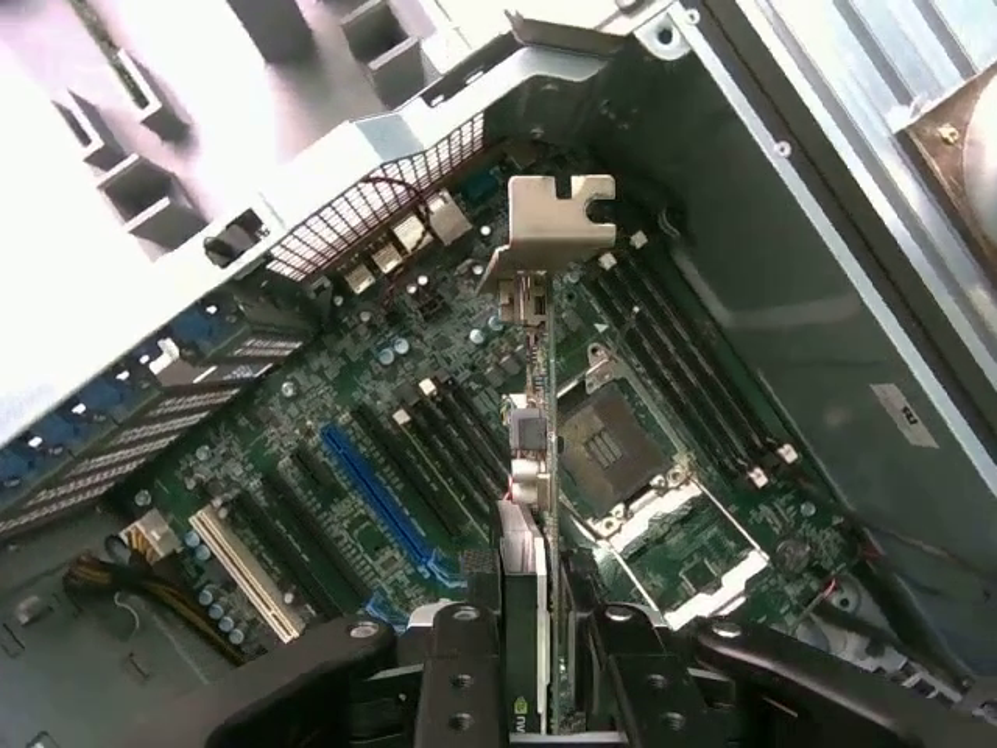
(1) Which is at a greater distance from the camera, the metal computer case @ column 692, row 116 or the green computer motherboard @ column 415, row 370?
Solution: The green computer motherboard, it's more distant.
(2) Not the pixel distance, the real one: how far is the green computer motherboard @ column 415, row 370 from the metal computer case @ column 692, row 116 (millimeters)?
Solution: approx 188mm
